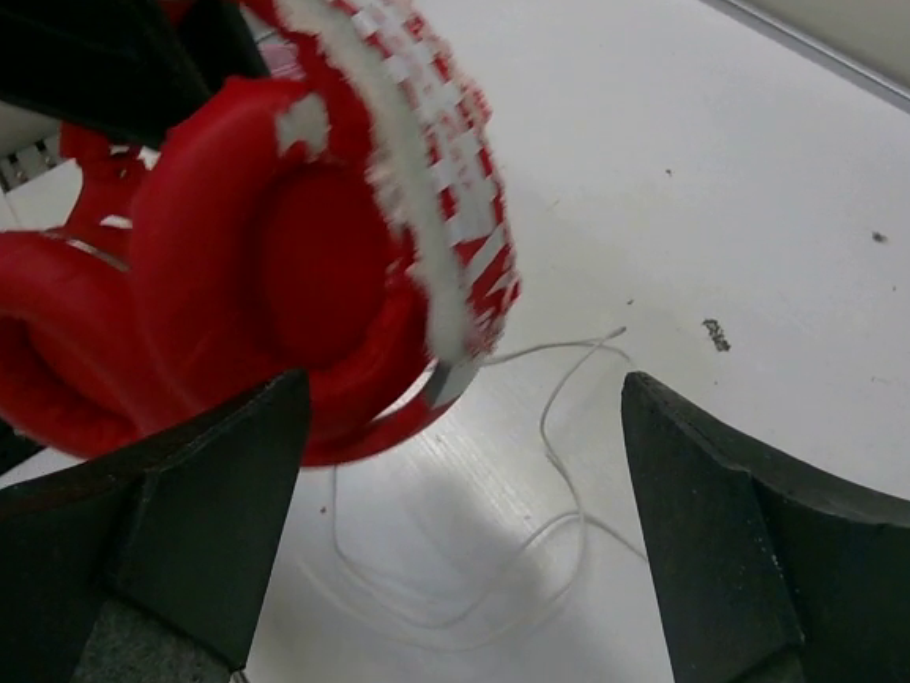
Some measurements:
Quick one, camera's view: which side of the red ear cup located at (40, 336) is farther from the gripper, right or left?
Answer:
left
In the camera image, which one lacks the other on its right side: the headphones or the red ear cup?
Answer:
the headphones
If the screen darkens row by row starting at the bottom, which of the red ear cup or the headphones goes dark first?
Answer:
the red ear cup
